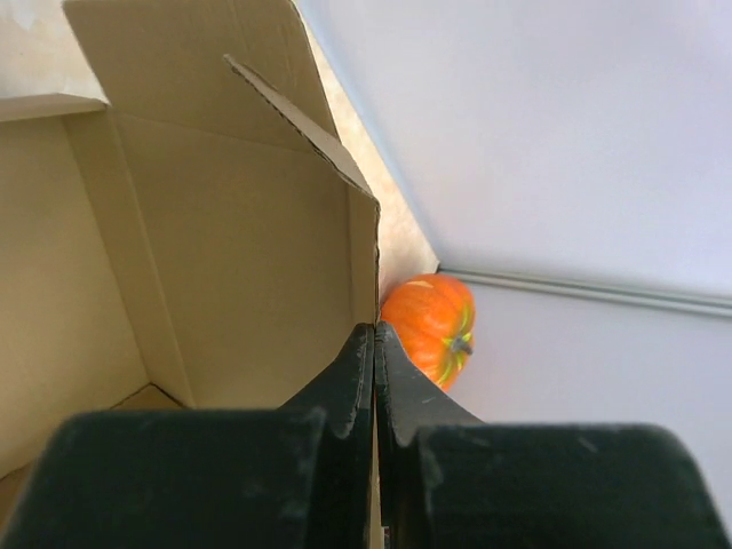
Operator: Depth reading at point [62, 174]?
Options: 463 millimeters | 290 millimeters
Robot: 290 millimeters
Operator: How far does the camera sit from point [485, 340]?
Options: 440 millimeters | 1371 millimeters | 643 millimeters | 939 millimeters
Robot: 939 millimeters
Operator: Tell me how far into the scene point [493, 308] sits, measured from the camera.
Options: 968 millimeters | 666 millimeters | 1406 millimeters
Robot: 968 millimeters
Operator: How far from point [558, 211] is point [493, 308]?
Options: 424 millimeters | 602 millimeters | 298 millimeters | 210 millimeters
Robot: 298 millimeters
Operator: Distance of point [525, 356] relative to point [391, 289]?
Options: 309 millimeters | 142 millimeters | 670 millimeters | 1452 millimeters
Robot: 309 millimeters
